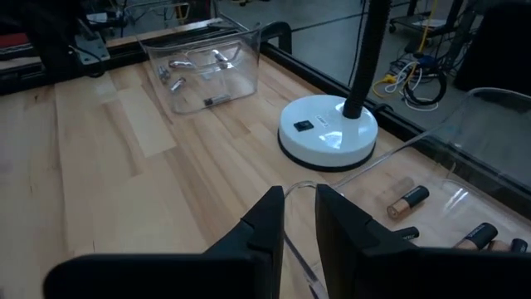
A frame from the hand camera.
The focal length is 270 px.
1. From the camera's view, which of left or right makes the statement 'the small battery at (419, 193) lies to the ___ of the dark cylindrical battery at (517, 245)' true?
left
2. Without any mirroring error, which side of the gripper does the small battery at (419, 193) show up on in the camera image, right or left?
right
3. The dark cylindrical battery at (517, 245) would vanish from the frame earliest under a pan in which direction, right or left?
left
